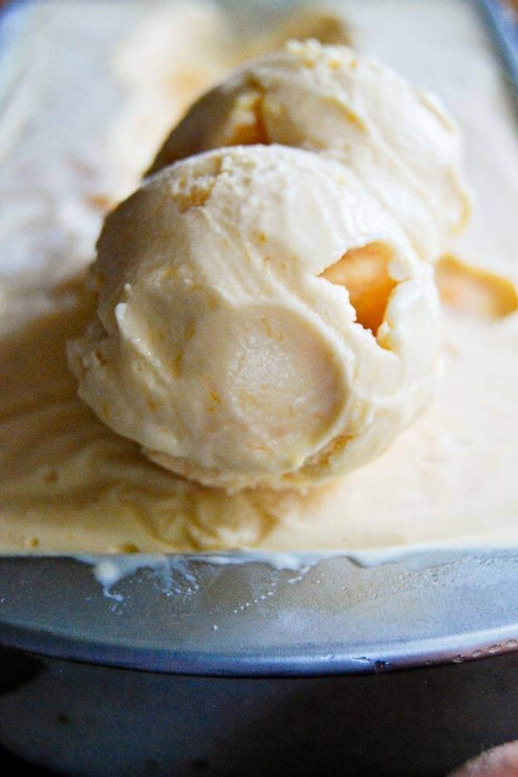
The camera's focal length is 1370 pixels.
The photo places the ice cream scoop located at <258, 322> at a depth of 21.1 cm.
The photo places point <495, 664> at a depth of 20.1 cm.
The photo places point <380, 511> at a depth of 22.5 cm.
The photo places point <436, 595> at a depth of 20.7 cm.
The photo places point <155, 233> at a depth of 22.0 cm.
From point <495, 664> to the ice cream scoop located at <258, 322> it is 6.2 cm.
